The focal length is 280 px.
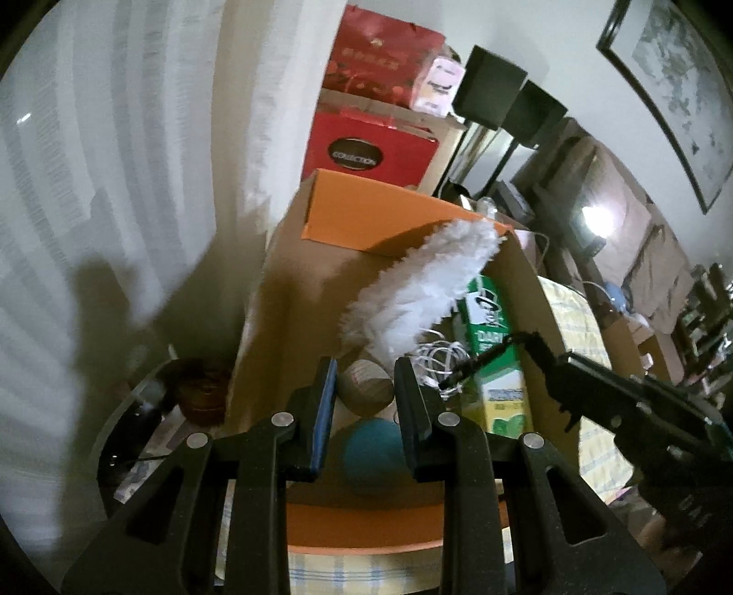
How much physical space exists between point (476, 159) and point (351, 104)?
71.7 cm

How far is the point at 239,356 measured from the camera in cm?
13.6

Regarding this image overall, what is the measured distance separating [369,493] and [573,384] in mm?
174

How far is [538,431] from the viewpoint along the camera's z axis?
0.21 m

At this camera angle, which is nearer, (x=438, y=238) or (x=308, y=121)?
(x=438, y=238)

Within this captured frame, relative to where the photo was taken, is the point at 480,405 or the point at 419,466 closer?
the point at 419,466

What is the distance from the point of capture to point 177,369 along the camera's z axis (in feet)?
1.25

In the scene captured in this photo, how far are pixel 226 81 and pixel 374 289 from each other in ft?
0.77

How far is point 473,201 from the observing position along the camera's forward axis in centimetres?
78.2

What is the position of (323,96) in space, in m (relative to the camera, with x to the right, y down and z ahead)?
(-0.087, -0.425, 0.492)

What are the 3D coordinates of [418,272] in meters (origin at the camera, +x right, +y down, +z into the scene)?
(0.045, -0.019, 0.231)

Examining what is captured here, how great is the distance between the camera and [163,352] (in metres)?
0.37

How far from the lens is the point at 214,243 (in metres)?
0.35

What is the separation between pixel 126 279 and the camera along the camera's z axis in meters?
0.24

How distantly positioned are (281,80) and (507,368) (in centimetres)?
33.3

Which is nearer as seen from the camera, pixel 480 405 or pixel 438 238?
pixel 480 405

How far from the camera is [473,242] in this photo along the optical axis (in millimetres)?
257

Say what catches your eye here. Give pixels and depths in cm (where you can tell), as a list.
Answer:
- round wooden ball [366,385]: 10.9 cm
- green Darlie carton [498,364]
- coiled white cable [434,357]
- open cardboard box [284,293]
- white feather duster [425,293]: 22.7 cm
